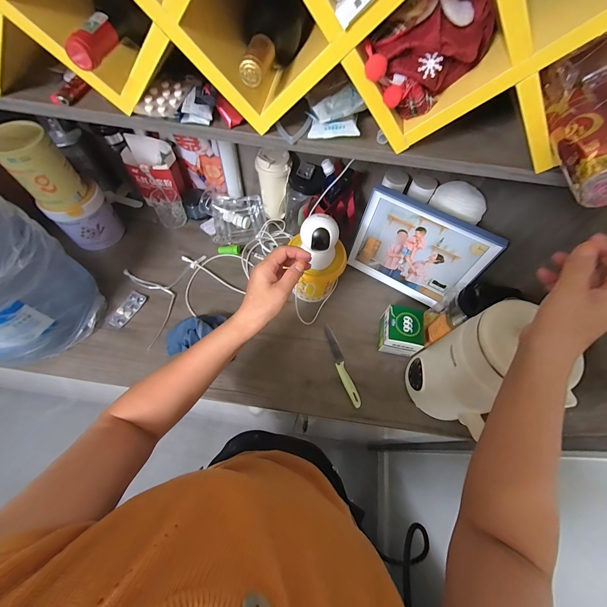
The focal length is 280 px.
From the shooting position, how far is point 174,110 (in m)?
0.369

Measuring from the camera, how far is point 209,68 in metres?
0.318

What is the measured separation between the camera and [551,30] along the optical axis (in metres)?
0.276

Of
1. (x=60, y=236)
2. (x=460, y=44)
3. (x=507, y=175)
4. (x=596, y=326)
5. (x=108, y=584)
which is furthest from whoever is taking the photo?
(x=60, y=236)

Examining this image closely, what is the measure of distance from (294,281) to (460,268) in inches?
16.89

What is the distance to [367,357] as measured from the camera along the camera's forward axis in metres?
0.626

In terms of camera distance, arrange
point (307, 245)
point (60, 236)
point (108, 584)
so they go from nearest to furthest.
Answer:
point (108, 584)
point (307, 245)
point (60, 236)

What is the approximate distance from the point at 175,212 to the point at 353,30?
632 mm

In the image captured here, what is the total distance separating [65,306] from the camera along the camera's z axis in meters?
0.561

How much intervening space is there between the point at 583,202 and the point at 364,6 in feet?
0.948

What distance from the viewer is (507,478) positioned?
0.920 ft

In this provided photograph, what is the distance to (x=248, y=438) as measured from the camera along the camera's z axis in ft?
1.789

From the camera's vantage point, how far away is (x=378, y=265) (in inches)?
28.34

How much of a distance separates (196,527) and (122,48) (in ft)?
1.785

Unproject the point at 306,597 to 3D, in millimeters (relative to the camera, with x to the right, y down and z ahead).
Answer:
(2, 207, 195)

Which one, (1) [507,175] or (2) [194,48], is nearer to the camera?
(2) [194,48]

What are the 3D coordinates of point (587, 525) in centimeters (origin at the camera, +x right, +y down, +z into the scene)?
(39.3, 30.7, 38.2)

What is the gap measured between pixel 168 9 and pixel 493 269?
670 millimetres

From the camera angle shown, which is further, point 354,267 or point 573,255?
point 354,267

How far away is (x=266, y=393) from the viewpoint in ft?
1.986

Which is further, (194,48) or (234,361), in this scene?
(234,361)

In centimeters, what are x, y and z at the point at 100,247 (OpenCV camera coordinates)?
(-54.6, -15.0, 74.4)

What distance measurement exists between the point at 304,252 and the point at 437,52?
0.253 metres
